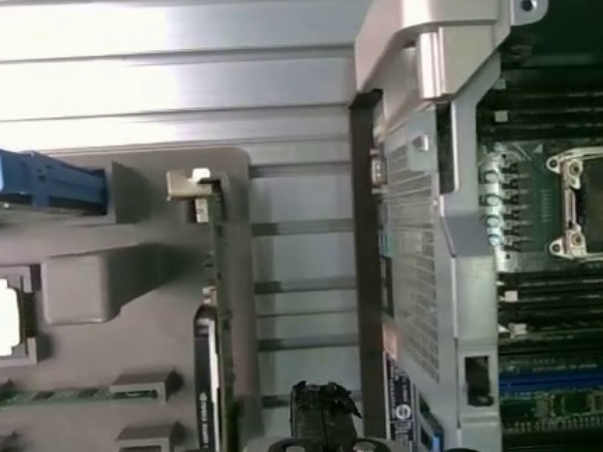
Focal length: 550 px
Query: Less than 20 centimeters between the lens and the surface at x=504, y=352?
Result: No
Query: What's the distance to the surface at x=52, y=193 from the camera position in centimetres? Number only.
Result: 25.8
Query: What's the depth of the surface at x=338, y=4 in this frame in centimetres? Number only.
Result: 37.6
